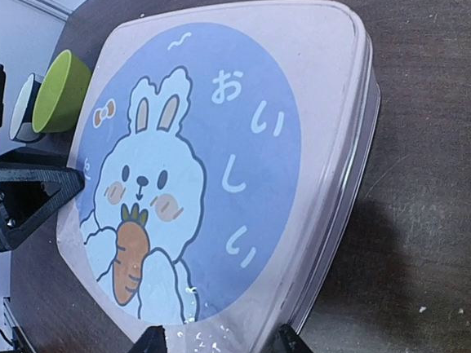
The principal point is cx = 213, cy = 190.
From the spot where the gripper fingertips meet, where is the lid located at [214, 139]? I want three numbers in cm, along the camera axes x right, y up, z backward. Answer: (-0.1, 7.6, -2.3)
